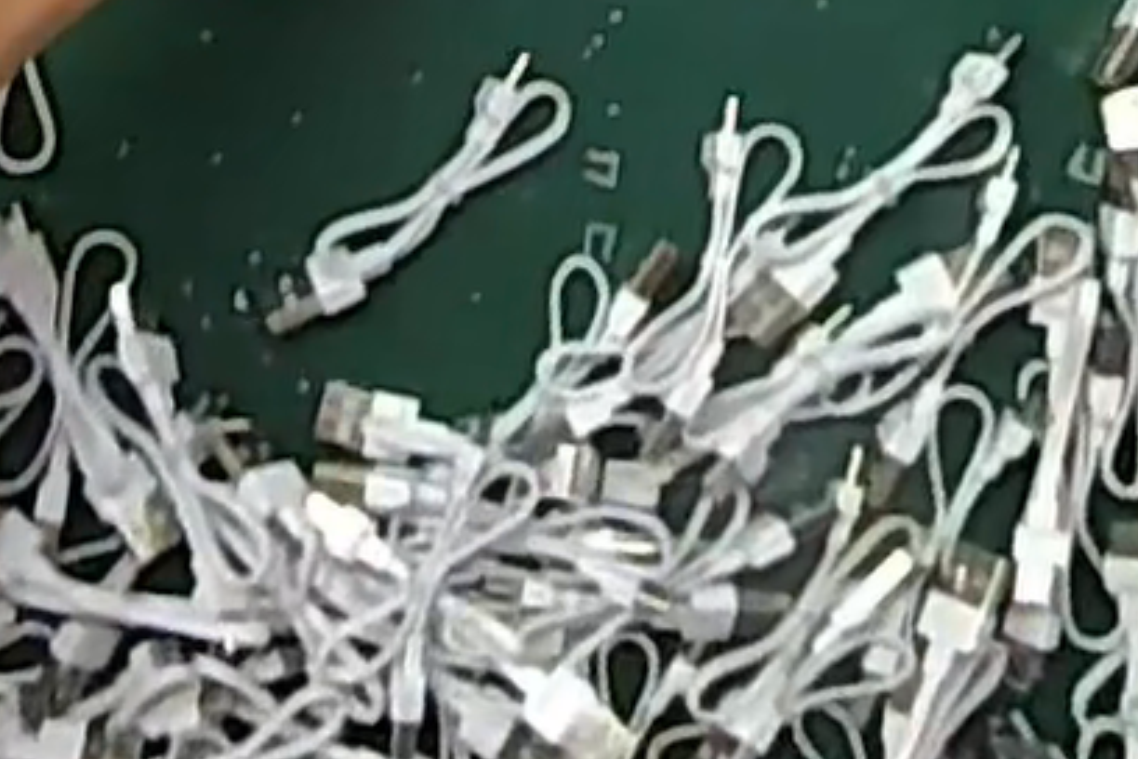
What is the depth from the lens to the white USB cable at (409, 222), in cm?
41.3
